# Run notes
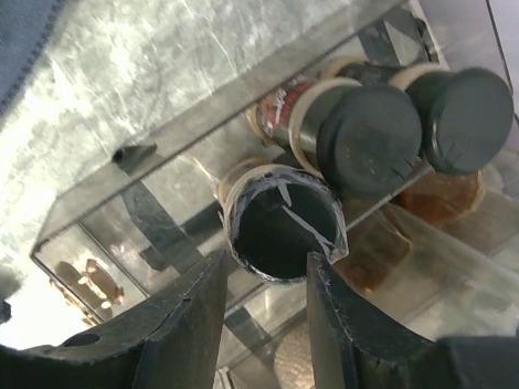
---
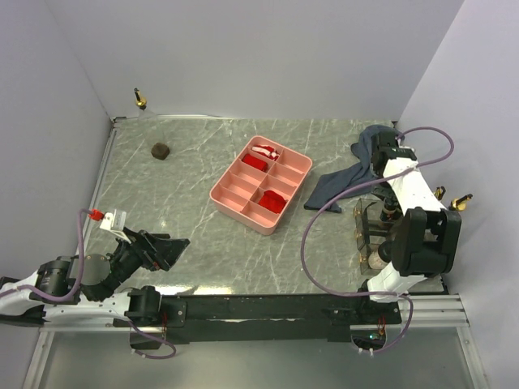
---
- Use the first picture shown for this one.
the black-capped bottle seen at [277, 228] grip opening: 1.6 in.
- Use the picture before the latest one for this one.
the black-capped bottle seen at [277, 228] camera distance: 6.1 in.
